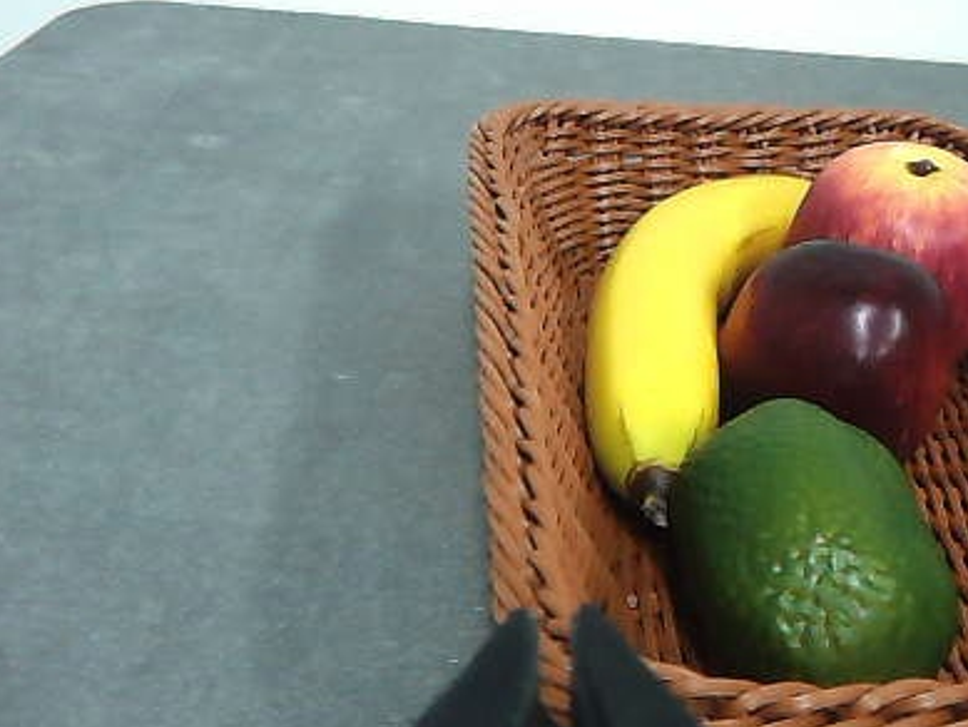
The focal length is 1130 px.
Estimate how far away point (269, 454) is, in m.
0.336
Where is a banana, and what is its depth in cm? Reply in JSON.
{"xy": [650, 379], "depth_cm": 30.0}
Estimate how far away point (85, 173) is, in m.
0.493
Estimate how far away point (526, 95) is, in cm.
61.9
